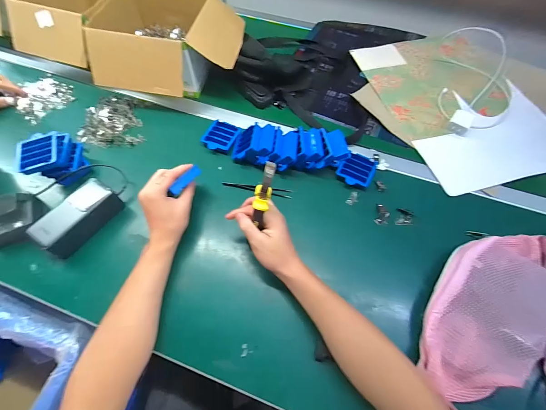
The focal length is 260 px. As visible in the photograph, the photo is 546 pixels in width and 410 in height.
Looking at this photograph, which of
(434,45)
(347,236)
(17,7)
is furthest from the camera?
(434,45)

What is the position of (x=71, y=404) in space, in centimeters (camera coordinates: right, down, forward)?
(-22.2, 21.9, 28.6)

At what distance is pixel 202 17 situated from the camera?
1.826ft

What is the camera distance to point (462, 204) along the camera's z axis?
486 millimetres

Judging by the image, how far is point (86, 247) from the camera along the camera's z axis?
44.3 centimetres

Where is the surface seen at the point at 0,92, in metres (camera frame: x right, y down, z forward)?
(-0.659, -0.270, 0.626)

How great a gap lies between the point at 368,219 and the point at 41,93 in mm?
806

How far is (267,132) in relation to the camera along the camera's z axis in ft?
1.686

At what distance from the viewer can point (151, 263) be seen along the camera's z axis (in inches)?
15.20

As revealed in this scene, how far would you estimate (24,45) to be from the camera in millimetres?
625

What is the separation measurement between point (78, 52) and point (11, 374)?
73.4cm

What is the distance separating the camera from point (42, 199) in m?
0.490

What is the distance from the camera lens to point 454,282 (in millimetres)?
373

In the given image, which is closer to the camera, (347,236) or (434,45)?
(347,236)

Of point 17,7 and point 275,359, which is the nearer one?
point 275,359

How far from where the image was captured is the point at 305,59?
0.706 metres

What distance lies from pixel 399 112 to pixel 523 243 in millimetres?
359

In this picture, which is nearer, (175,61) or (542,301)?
(542,301)

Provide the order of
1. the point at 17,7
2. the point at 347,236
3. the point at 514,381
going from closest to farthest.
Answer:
the point at 514,381
the point at 347,236
the point at 17,7

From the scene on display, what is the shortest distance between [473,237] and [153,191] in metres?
0.529

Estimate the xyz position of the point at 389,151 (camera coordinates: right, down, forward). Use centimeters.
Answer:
(24.9, -11.5, 55.6)

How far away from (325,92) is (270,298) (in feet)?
1.651

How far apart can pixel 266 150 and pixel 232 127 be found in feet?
0.391
